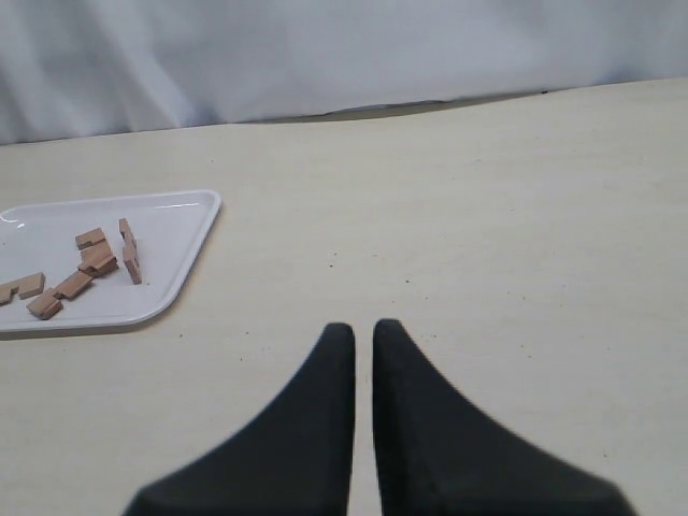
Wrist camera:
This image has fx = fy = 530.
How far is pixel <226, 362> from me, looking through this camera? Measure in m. 0.371 m
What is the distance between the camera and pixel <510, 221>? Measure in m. 0.457 m
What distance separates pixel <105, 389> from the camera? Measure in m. 0.367 m
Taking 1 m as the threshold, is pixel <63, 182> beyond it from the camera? no
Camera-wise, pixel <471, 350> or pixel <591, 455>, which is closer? pixel <591, 455>
